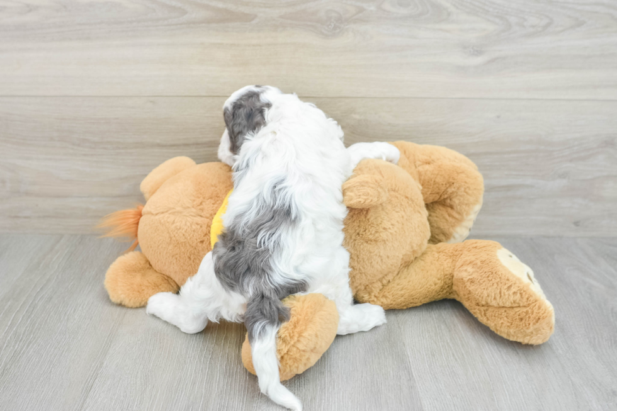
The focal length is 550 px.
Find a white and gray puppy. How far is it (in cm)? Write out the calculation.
Pixel: (277, 229)
Endpoints: (260, 388), (300, 101)
Apparent size = √((300 − 260)² + (388 − 101)²) = 290 px
Actual size ≈ 29.2 cm
Distance = focal length × actual size ÷ apparent size = 550 × 29.2 ÷ 290 = 55.4 cm
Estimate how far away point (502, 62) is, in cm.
70.3
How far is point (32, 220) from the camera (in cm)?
82.0
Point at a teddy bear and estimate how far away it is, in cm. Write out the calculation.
Pixel: (376, 242)
Endpoints: (109, 233), (531, 270)
Apparent size = √((531 − 109)² + (270 − 233)²) = 424 px
Actual size ≈ 48.6 cm
Distance = focal length × actual size ÷ apparent size = 550 × 48.6 ÷ 424 = 63.0 cm
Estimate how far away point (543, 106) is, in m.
0.729
